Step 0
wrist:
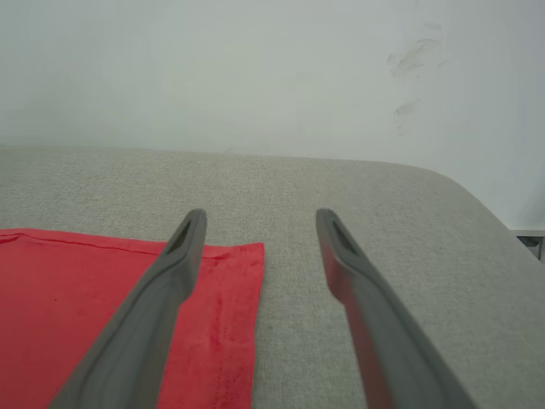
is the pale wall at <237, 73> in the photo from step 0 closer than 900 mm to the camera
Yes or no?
yes

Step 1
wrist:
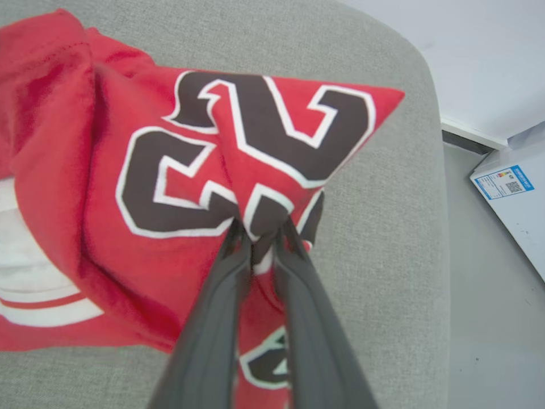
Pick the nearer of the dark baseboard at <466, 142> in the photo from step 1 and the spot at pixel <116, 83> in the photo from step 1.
In the comparison between the dark baseboard at <466, 142> in the photo from step 1 and the spot at pixel <116, 83> in the photo from step 1, the closer to the camera is the spot at pixel <116, 83> in the photo from step 1.

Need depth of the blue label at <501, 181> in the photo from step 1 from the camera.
The camera sees the blue label at <501, 181> in the photo from step 1 at a depth of 734 mm.

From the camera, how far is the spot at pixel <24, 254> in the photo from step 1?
The spot at pixel <24, 254> in the photo from step 1 is at a depth of 118 mm.

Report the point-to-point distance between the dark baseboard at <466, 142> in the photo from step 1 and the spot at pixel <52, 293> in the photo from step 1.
A string stretched from the dark baseboard at <466, 142> in the photo from step 1 to the spot at pixel <52, 293> in the photo from step 1 would measure 972 mm.

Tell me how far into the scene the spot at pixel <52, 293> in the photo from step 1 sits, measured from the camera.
The distance from the camera to the spot at pixel <52, 293> in the photo from step 1 is 119 mm.

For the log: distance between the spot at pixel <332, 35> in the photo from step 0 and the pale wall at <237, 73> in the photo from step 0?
The actual distance between the spot at pixel <332, 35> in the photo from step 0 and the pale wall at <237, 73> in the photo from step 0 is close to 178 mm.

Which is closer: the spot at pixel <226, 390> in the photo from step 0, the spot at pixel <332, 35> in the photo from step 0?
Weighing the spot at pixel <226, 390> in the photo from step 0 against the spot at pixel <332, 35> in the photo from step 0 for camera distance, the nearer is the spot at pixel <226, 390> in the photo from step 0.

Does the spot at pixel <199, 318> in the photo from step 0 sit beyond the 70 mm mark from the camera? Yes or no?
yes

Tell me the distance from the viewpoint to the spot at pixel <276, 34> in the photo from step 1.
From the lens, the spot at pixel <276, 34> in the photo from step 1 is about 247 mm away.

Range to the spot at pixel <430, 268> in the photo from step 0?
The camera is separated from the spot at pixel <430, 268> in the photo from step 0 by 239 mm.

